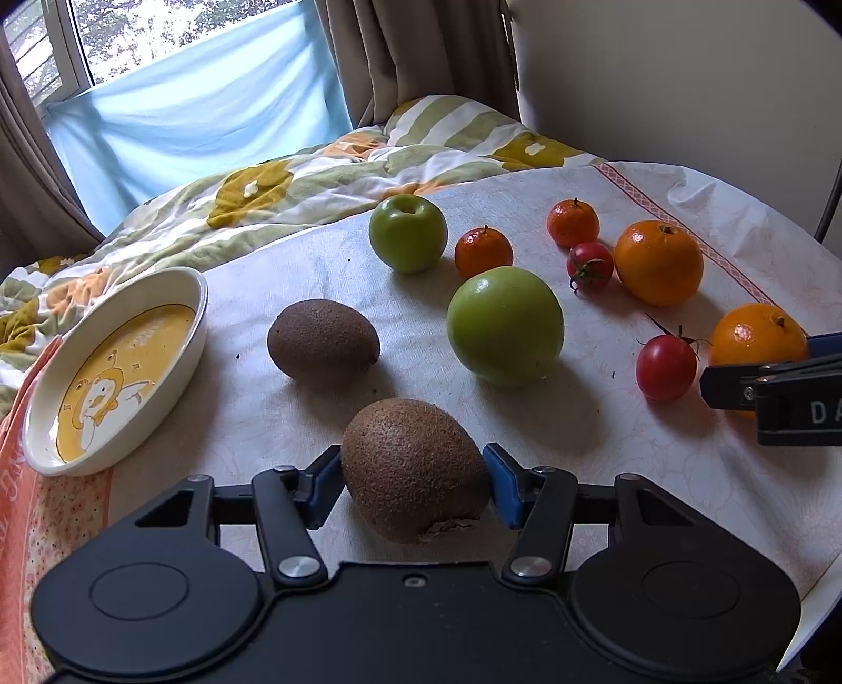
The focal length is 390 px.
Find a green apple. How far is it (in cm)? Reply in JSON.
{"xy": [504, 317], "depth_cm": 16.6}
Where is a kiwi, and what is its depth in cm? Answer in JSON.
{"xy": [416, 476], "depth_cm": 11.7}
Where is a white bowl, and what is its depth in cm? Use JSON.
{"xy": [115, 414], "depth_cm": 22.0}
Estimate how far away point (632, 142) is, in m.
0.794
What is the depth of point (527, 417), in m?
0.178
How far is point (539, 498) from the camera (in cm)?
8.8
